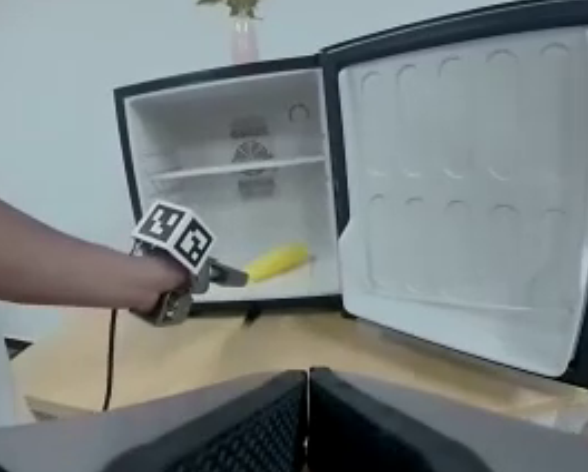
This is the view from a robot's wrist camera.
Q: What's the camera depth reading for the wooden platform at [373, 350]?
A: 52.9 cm.
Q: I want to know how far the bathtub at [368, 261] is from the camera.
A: Not in view.
